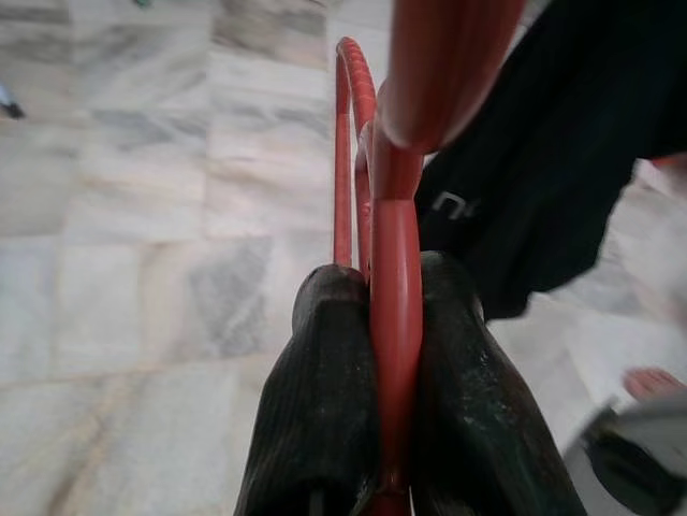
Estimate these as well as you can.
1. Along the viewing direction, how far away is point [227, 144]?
~95.5 centimeters
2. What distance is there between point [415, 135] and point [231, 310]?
~77.3 centimeters
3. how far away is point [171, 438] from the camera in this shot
~68.9 centimeters
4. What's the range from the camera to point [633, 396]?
~78.7 centimeters
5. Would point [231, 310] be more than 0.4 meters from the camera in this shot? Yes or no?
Yes
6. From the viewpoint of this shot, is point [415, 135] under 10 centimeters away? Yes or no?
Yes
